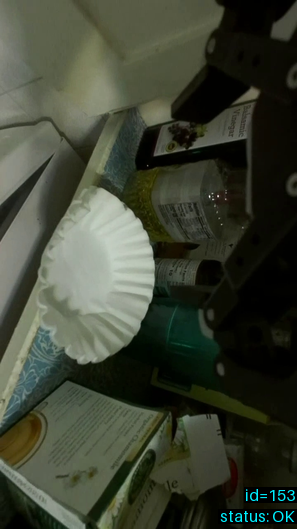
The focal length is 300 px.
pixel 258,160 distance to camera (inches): 4
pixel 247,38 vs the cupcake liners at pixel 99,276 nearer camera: pixel 247,38
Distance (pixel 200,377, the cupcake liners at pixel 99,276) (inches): 5
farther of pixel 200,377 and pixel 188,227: pixel 188,227
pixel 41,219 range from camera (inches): 14
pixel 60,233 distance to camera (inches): 10
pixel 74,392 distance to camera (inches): 10
